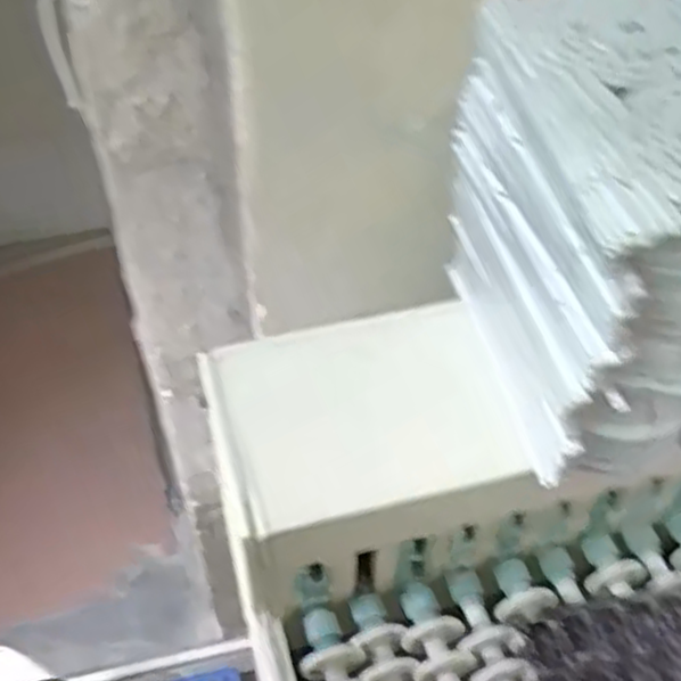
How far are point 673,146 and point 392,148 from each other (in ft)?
1.659

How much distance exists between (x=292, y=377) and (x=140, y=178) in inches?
13.91

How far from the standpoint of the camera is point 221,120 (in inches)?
30.79

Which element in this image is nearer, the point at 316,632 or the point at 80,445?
the point at 316,632

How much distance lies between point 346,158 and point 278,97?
0.372 feet

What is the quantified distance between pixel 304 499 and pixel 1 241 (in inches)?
97.59

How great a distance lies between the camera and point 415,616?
585mm

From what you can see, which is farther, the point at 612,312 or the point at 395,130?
the point at 395,130

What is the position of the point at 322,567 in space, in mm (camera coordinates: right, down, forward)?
(-11, 147, 550)

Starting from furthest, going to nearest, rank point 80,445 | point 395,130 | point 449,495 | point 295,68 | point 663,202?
point 80,445, point 395,130, point 295,68, point 449,495, point 663,202

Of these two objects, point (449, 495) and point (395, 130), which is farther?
point (395, 130)

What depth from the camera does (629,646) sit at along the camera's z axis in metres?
0.552

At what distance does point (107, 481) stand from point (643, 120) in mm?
1807

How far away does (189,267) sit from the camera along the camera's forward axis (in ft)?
3.127

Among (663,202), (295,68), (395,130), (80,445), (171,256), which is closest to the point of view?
(663,202)

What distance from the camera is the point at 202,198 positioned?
86.9cm

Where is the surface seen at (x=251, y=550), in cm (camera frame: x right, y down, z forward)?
(-5.4, 12.6, 51.3)

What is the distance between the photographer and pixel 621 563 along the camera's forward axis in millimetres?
600

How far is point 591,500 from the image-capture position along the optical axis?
0.586 metres

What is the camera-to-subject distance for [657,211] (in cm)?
37.5

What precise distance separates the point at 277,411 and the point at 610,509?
253 mm

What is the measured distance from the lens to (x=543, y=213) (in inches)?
17.75

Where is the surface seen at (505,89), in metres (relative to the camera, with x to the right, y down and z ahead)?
(0.090, -0.136, 0.487)
